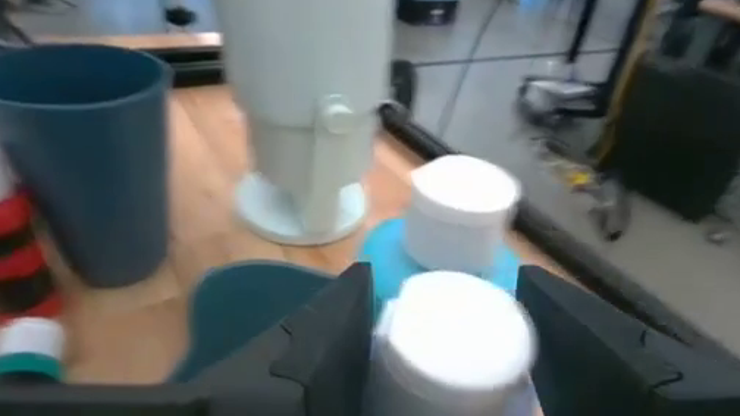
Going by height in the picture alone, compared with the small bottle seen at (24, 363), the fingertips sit higher.
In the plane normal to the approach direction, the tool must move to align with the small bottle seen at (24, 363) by 0.176 meters left and 0.071 meters down.
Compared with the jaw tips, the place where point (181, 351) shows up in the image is lower.
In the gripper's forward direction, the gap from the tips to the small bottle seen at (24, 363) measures 0.073 meters.
